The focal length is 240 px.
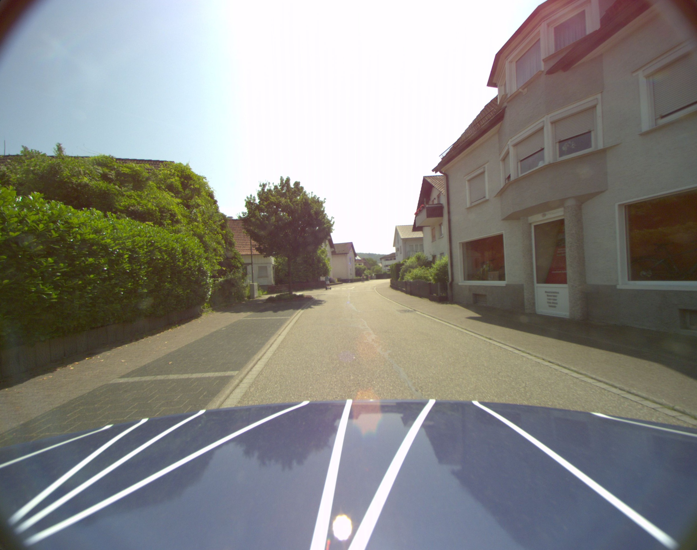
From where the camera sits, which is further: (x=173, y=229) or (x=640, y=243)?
(x=173, y=229)

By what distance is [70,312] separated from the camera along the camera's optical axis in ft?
14.7

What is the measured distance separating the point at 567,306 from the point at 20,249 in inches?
444

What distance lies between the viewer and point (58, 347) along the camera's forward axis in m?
4.89

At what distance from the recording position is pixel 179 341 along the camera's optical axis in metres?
6.65

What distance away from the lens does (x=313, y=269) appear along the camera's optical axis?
33.2m

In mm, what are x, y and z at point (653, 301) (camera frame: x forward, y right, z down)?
(5036, 6239, 498)

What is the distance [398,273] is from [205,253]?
56.0 feet

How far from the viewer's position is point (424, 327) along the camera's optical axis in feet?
25.9

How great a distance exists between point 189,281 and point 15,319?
479 cm

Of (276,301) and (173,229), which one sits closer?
(173,229)

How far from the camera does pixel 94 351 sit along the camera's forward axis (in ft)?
18.6

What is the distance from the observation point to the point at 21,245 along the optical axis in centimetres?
372

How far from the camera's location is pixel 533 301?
294 inches

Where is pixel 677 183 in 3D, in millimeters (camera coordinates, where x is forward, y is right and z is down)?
(4681, 6272, -1796)

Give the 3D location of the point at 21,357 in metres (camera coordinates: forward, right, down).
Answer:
(4.28, -5.74, 1.39)

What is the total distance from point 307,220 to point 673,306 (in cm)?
1548

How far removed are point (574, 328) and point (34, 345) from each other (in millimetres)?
11405

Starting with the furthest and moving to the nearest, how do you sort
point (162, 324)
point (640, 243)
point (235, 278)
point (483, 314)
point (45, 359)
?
point (235, 278) > point (483, 314) > point (162, 324) > point (640, 243) > point (45, 359)

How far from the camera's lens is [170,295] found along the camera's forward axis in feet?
25.0

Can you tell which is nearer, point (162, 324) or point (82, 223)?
point (82, 223)

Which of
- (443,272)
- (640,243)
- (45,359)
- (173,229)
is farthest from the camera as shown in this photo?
(443,272)

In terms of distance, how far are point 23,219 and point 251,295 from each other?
48.3ft
